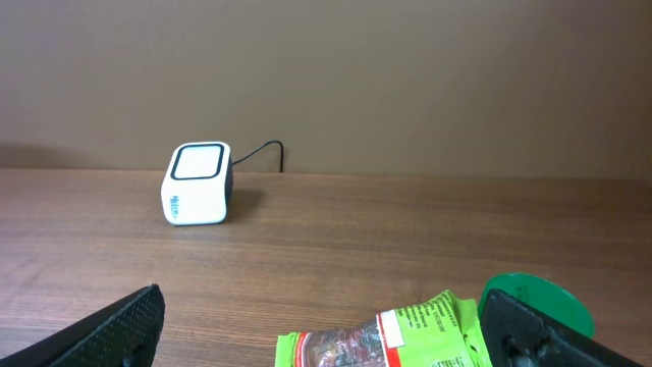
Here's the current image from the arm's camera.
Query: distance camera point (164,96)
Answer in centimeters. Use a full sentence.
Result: Point (164,96) is at a depth of 60 centimetres.
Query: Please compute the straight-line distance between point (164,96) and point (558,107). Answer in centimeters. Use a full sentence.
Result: The vector from point (164,96) to point (558,107) has a length of 69 centimetres.
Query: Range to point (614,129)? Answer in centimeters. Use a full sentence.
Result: The distance from the camera to point (614,129) is 56 centimetres.
